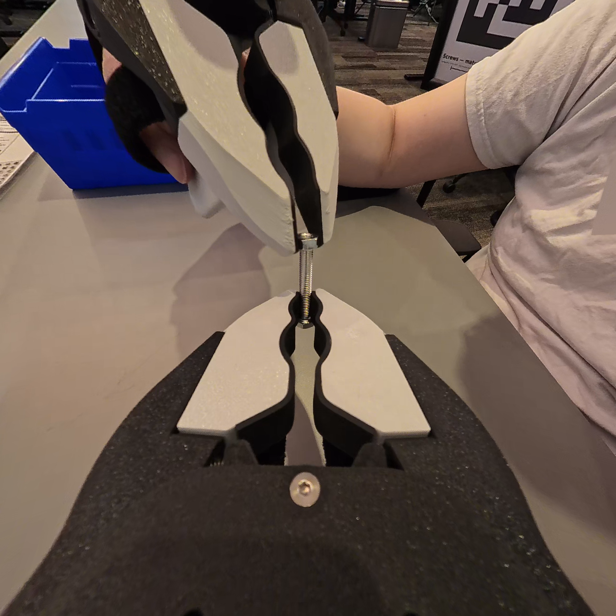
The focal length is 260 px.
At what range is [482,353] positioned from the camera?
0.854 feet

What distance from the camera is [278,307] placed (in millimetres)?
110

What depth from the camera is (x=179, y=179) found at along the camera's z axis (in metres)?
0.118

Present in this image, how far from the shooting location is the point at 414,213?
0.379 m

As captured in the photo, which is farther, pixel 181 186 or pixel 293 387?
pixel 181 186

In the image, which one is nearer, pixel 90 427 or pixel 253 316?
pixel 253 316

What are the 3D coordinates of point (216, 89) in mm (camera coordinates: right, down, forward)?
(-31, -74, 87)

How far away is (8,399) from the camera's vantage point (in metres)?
0.203

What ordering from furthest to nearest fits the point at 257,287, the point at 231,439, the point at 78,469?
the point at 257,287, the point at 78,469, the point at 231,439

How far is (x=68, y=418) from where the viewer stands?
0.199 meters

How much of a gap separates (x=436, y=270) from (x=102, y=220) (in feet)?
1.363

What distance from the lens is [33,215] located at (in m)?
0.314

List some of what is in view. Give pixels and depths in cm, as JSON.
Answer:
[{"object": "grey table", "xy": [100, 300], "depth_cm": 25.8}, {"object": "silver bolt", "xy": [305, 273], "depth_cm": 11.3}, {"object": "small nut", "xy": [305, 324], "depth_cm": 12.7}, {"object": "printed sheet", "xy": [10, 156], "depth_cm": 37.0}, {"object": "blue bin", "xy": [66, 133], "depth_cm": 28.7}]

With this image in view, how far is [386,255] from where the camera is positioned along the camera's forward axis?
32.5cm

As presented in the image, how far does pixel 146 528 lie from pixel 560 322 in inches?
14.28

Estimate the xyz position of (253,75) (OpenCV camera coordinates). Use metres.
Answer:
(-0.022, -0.094, 0.104)

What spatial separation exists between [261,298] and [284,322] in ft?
0.586

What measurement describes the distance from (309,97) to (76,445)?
267 mm
